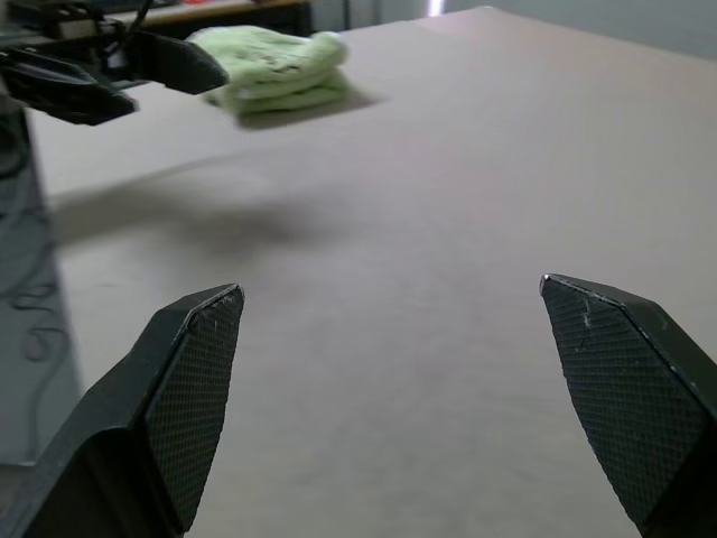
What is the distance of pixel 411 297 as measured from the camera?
0.243 m

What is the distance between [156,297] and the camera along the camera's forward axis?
25.0 cm

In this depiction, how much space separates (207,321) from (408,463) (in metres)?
0.125

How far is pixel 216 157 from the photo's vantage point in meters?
0.387

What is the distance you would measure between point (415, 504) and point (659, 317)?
119 millimetres

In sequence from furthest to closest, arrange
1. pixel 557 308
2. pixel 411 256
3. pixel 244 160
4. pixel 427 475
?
pixel 244 160
pixel 411 256
pixel 427 475
pixel 557 308

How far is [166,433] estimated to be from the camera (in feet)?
0.205

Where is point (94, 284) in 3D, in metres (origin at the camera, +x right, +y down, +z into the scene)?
(-0.155, 0.009, 0.261)

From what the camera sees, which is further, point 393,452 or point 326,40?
point 326,40

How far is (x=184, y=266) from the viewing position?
269 mm

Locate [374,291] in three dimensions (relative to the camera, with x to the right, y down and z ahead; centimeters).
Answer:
(1.2, 1.2, 24.7)

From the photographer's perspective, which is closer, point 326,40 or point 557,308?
point 557,308

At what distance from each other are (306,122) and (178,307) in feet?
1.311

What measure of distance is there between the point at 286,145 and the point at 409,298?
229 millimetres

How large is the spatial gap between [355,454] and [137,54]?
263mm

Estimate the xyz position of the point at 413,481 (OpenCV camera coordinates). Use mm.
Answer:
(23, 80, 167)

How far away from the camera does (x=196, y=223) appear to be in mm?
304

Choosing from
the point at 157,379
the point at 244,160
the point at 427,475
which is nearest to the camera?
the point at 157,379

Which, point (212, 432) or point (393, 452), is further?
point (393, 452)

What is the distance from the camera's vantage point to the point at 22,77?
217mm

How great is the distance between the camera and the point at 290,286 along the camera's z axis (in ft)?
0.818

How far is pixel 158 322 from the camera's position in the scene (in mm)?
74

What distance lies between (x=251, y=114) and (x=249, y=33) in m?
0.098
